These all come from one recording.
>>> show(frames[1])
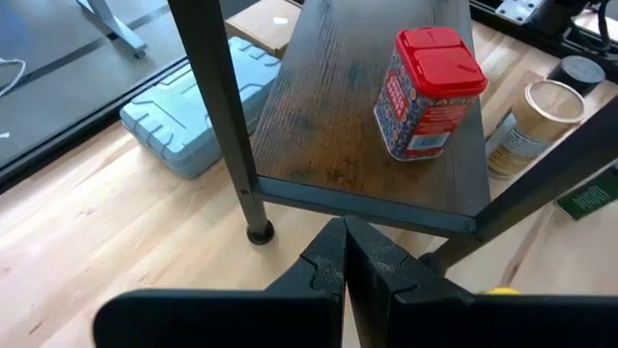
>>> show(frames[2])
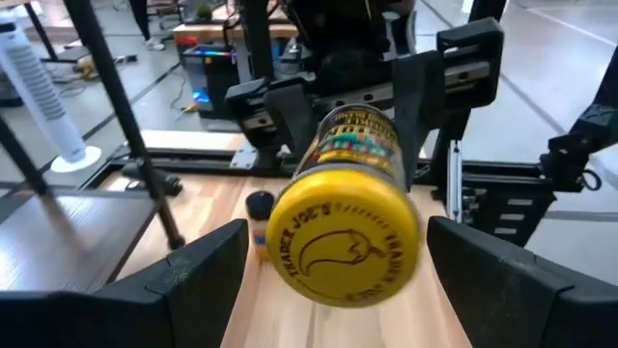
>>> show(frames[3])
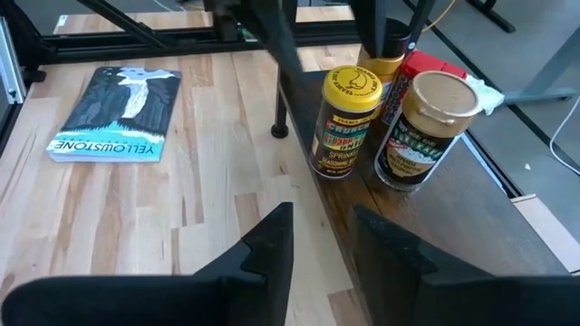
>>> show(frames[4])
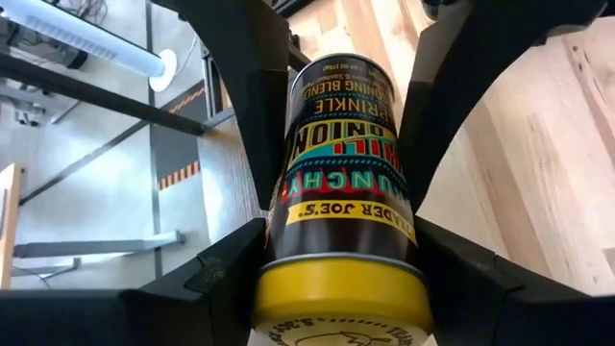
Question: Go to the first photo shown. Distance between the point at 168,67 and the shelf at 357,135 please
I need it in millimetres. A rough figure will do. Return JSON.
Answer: {"answer_mm": 323}

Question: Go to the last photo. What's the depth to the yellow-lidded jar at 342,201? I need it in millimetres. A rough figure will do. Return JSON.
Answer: {"answer_mm": 76}

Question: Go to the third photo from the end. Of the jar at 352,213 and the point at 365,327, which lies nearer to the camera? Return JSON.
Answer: {"answer": "jar at 352,213"}

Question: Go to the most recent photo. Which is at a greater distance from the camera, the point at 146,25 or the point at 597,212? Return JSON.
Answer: {"answer": "point at 146,25"}

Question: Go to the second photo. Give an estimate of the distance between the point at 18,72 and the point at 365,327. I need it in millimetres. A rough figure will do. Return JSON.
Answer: {"answer_mm": 2230}

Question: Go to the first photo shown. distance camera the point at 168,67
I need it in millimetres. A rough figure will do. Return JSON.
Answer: {"answer_mm": 446}

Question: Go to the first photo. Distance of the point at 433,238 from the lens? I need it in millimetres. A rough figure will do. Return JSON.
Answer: {"answer_mm": 346}

